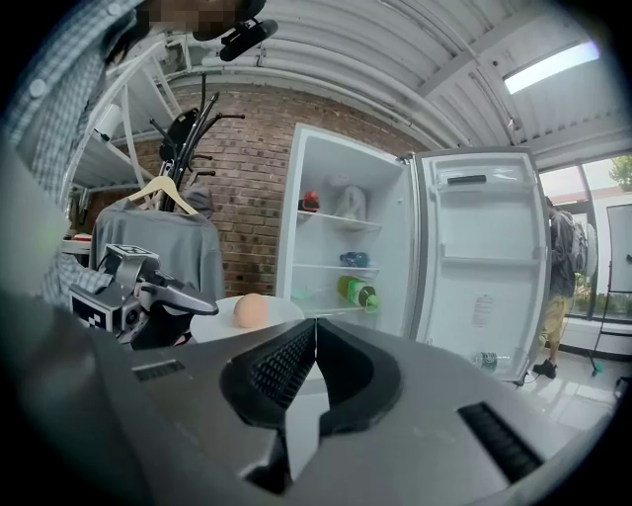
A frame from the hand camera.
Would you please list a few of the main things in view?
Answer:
Fridge, bottles, plate, grey top, brick wall, gripper
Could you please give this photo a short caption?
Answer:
Gripper facing an open fridge
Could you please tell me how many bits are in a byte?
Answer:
Eight bits
What distance separates the spot at pixel (449,247) from the camera? I need it in m. Digits only.
Answer:
0.370
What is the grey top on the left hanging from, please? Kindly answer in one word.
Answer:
Hanger
Distance of the green bottle near (357,292) from the lens? I need it in m. Digits only.
Answer:
0.610
The spot at pixel (257,234) is less than 2 metres from camera, true?
Answer:
Yes
